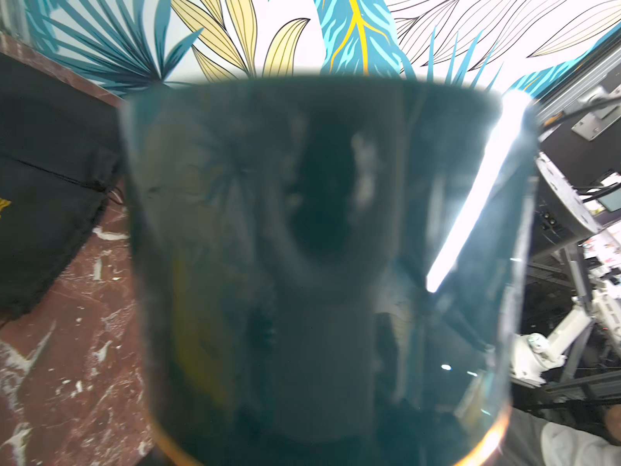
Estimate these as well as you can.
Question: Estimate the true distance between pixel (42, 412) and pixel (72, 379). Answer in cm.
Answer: 3.4 centimetres

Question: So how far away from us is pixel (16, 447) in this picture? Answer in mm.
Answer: 281 millimetres

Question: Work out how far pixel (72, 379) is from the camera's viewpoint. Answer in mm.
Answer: 327 millimetres

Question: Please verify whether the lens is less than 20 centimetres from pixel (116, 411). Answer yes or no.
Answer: No

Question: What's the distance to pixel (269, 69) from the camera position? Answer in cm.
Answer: 57.6 centimetres

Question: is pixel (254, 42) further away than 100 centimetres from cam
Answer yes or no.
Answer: No

